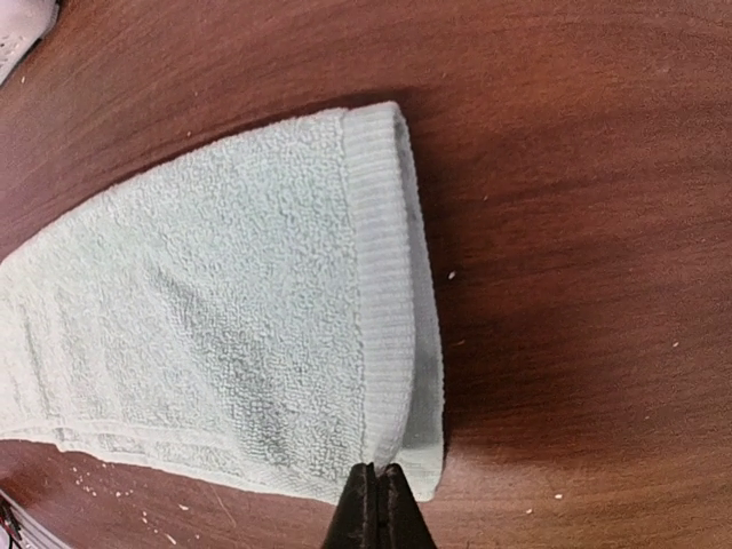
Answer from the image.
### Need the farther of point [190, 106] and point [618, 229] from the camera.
Point [190, 106].

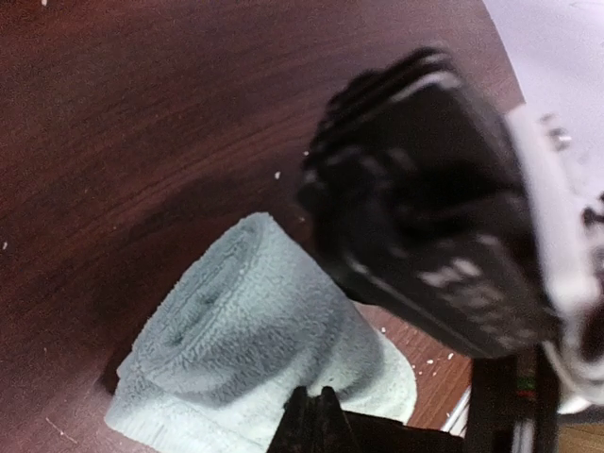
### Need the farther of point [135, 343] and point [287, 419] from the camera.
Point [135, 343].

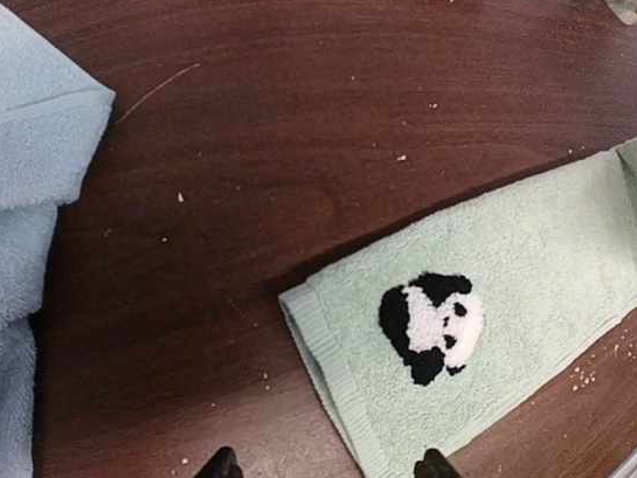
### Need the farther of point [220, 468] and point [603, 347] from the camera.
Point [603, 347].

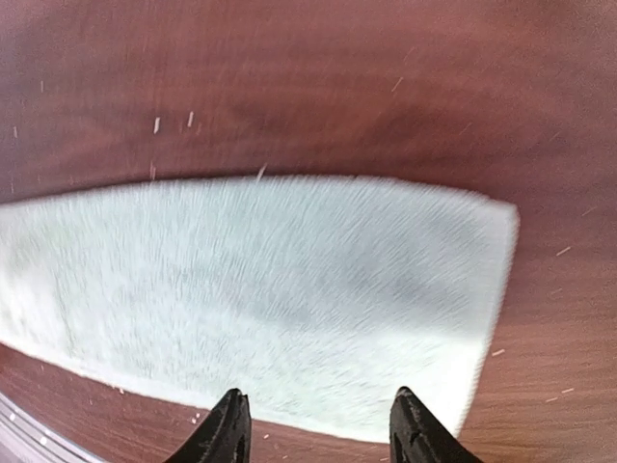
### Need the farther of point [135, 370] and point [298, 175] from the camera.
Point [135, 370].

